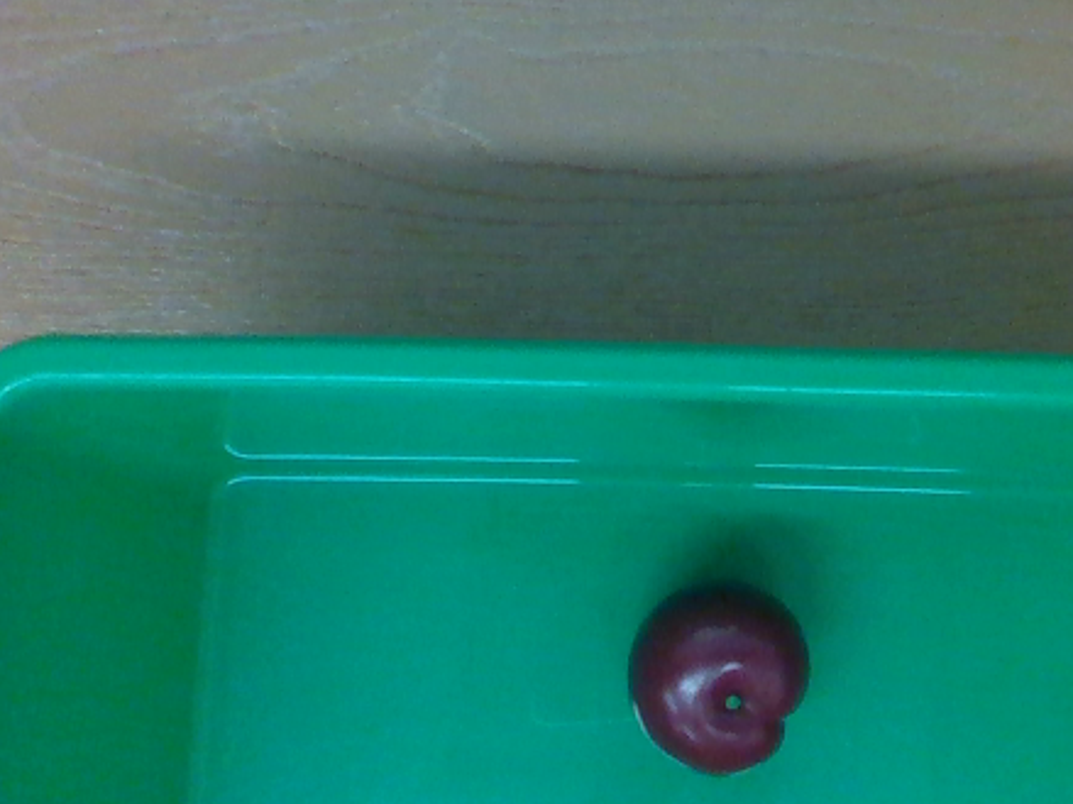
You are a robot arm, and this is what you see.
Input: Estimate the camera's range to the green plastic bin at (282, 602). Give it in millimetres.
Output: roughly 461mm
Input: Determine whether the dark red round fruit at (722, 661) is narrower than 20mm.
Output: no
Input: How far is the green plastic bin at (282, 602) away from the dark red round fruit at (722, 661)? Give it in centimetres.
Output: roughly 14.1cm
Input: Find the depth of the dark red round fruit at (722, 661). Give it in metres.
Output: roughly 0.414m
